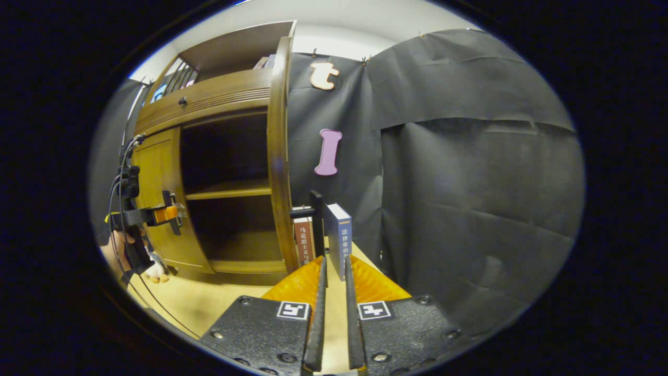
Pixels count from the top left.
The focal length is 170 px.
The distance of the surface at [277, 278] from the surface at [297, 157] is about 79 cm.
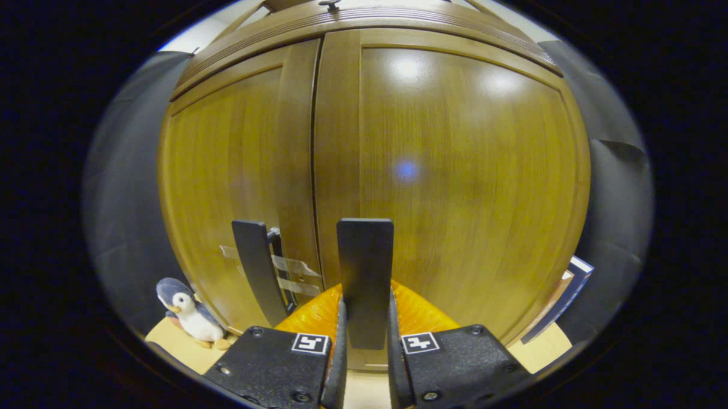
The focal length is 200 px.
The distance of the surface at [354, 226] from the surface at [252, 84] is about 17 cm.
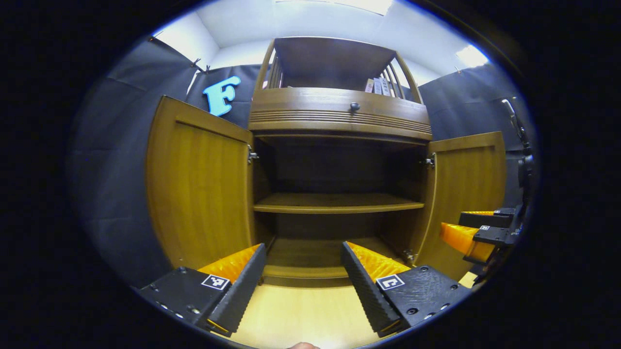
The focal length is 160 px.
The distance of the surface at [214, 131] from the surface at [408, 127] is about 48 cm.
